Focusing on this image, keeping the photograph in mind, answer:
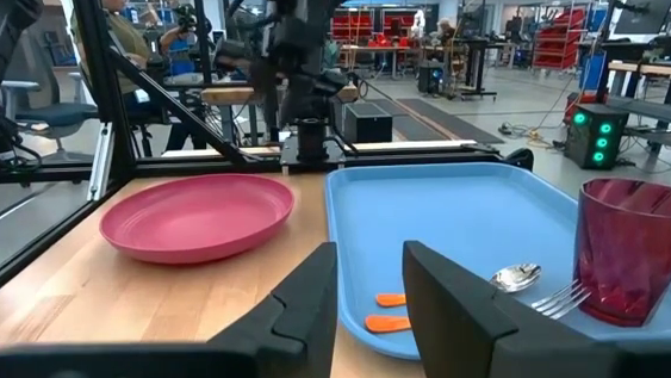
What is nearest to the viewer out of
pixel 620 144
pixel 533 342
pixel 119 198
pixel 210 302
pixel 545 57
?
pixel 533 342

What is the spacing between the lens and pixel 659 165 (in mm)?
3324

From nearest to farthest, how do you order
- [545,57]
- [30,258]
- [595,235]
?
[595,235]
[30,258]
[545,57]

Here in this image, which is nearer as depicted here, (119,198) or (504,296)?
(504,296)

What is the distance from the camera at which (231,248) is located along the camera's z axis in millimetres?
449

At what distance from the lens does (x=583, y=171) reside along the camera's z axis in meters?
3.282

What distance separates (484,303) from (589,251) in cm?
35.1

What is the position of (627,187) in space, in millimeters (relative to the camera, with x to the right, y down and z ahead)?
(279, -1, 362)

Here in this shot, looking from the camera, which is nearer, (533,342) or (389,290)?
(533,342)

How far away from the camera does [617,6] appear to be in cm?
317.0

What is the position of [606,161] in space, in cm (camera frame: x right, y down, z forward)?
(242.7, -24.5, 341.0)

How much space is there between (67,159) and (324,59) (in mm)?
595

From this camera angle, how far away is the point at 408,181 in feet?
2.268

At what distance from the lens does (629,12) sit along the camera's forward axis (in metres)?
3.084

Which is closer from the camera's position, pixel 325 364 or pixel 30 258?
pixel 325 364

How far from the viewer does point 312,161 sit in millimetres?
776

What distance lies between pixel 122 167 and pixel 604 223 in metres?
0.771

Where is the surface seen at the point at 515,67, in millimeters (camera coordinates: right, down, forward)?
(2661, -1794, 5666)

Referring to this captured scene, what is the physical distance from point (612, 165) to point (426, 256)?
4.121 meters

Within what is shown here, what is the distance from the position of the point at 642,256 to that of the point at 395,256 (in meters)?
0.237

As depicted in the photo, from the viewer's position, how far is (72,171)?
736 millimetres

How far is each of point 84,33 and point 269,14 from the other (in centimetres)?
38.9

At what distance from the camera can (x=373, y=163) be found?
0.805m
